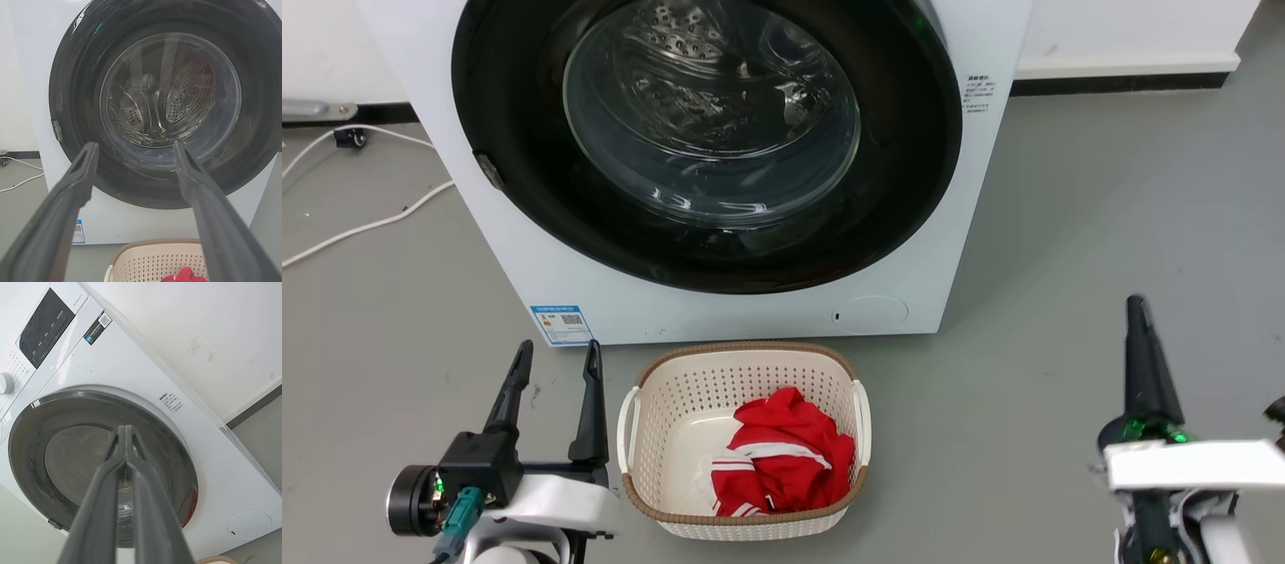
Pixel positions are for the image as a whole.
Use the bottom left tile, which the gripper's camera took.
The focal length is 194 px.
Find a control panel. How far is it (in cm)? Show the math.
Pixel: (45, 326)
Edges: (24, 355), (62, 301)
Apparent size = √((62 − 24)² + (355 − 301)²) = 66 px
Actual size ≈ 14.9 cm
Distance from the camera = focal length × actual size / apparent size = 194 × 14.9 / 66 = 43.8 cm
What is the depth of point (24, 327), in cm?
42.9
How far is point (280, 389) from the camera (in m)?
0.90
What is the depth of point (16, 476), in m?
0.54
